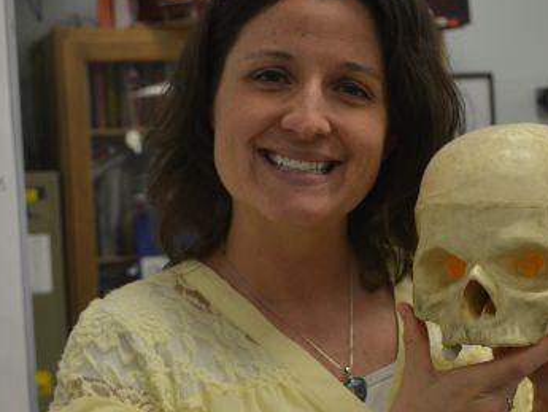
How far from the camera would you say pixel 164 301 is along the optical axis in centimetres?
130

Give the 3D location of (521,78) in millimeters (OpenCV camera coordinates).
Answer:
(1111, -571, 5083)

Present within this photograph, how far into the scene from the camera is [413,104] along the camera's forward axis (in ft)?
4.49

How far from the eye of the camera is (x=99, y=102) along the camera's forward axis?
459 cm

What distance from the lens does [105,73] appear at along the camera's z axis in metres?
4.58

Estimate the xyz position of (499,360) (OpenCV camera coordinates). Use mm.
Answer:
(229, 157, 1144)

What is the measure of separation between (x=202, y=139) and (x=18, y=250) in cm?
52

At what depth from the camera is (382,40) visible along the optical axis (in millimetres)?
1329

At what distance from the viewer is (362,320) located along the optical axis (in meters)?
1.39

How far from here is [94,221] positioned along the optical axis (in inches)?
179

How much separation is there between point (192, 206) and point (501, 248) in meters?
0.43

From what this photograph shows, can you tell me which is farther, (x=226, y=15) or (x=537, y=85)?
(x=537, y=85)

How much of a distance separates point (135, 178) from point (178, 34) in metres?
0.63

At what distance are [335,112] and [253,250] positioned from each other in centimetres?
21

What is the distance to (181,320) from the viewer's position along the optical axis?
129cm

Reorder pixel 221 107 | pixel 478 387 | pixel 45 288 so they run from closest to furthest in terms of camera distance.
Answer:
pixel 478 387
pixel 221 107
pixel 45 288

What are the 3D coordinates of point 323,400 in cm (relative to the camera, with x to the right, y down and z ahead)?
(5, 21, 123)

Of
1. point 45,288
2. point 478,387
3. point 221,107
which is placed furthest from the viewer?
point 45,288

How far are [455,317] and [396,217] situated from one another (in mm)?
280

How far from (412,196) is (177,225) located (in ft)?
1.00

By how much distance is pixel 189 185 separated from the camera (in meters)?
1.48

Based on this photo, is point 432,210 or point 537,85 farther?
point 537,85
